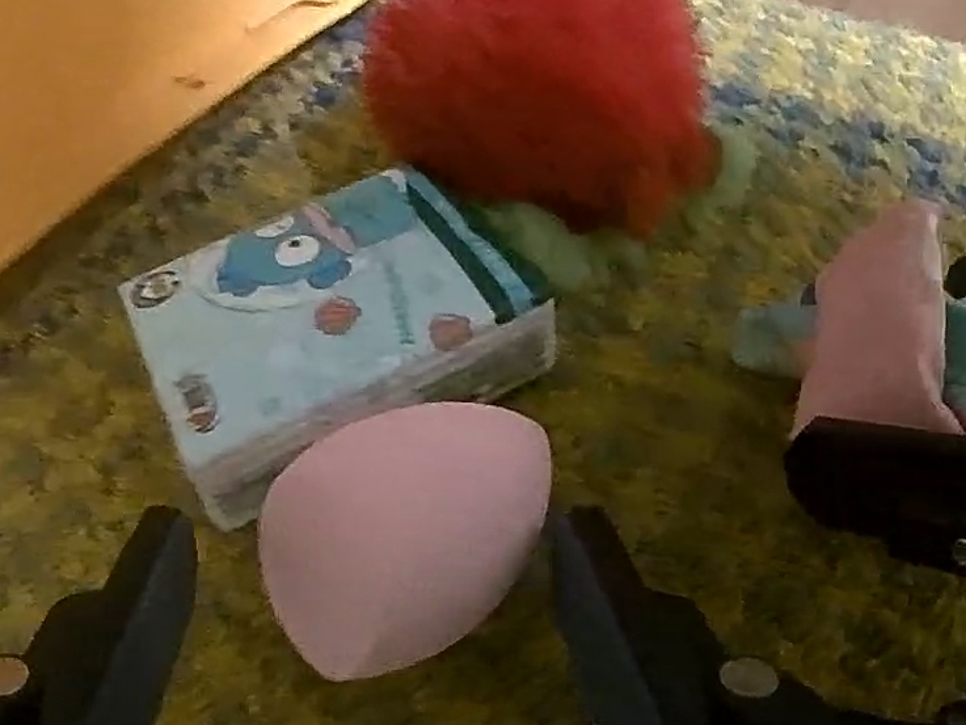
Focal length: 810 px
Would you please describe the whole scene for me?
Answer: A dark gripper reaches toward a smooth pink object on a mottled yellow, green and blue surface. Behind it lies a light blue package with a cartoon character on it, next to a fluffy red item. Another pink object is on the right beside a dark piece of equipment, and an orange-tan surface fills the upper left corner.
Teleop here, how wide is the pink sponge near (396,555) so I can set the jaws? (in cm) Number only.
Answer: 4.5
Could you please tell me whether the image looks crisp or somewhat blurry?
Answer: Somewhat blurry.
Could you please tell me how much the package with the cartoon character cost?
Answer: I'm sorry, but I can't tell its price from the photo.
